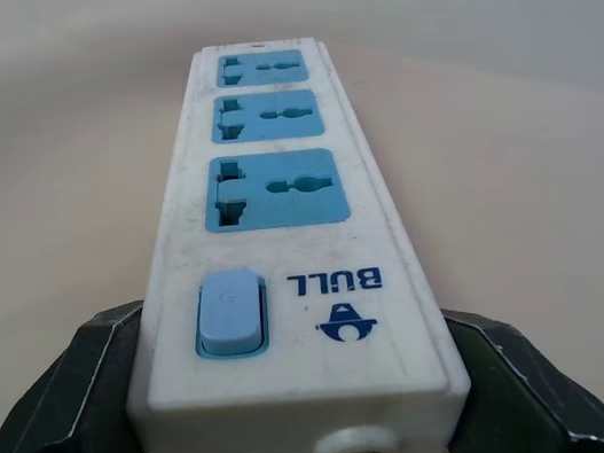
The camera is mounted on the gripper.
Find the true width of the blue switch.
about 0.4 inches
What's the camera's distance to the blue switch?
about 3.0 inches
